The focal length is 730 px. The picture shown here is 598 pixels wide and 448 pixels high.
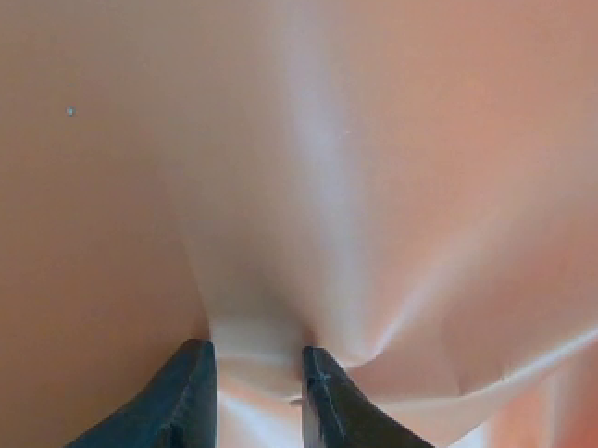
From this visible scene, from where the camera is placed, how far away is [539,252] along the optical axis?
0.17 m

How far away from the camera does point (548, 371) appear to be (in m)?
0.20

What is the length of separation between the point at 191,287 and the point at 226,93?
0.04m

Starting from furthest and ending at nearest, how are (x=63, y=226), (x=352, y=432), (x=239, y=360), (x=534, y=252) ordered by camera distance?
1. (x=534, y=252)
2. (x=239, y=360)
3. (x=63, y=226)
4. (x=352, y=432)

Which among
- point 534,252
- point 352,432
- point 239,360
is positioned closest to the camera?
point 352,432

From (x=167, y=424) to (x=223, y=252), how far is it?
4.7 centimetres

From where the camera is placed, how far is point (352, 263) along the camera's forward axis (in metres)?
0.15

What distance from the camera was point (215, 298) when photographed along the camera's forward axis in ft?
0.46

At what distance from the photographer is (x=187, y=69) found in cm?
12.0

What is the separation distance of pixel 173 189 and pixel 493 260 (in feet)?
0.26

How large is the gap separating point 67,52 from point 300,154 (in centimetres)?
4.4

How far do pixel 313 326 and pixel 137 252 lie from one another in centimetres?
4.2

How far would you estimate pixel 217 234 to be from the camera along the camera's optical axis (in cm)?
13.4

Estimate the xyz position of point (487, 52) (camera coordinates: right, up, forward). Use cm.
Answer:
(3.6, 3.2, 14.2)

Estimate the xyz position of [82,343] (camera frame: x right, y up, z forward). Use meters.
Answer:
(-0.041, -0.022, 0.133)

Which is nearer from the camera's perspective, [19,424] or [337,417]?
[337,417]

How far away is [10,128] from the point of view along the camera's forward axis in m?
0.11

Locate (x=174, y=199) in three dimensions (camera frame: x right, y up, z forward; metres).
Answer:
(-0.022, 0.004, 0.128)

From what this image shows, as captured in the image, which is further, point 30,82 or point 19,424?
point 19,424

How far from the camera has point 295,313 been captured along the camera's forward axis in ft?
0.49

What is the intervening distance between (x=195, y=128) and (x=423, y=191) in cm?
5.0

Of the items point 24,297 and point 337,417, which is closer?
point 337,417

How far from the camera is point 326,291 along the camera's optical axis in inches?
5.85
